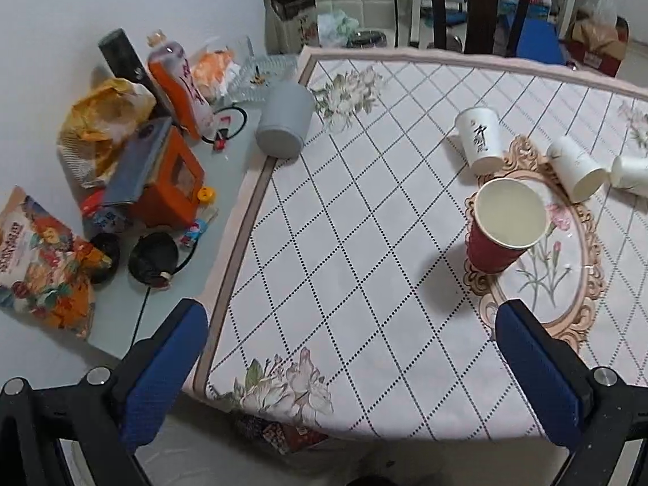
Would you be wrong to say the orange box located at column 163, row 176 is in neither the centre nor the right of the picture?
no
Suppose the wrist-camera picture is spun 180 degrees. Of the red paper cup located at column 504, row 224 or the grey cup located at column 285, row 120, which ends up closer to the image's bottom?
the grey cup
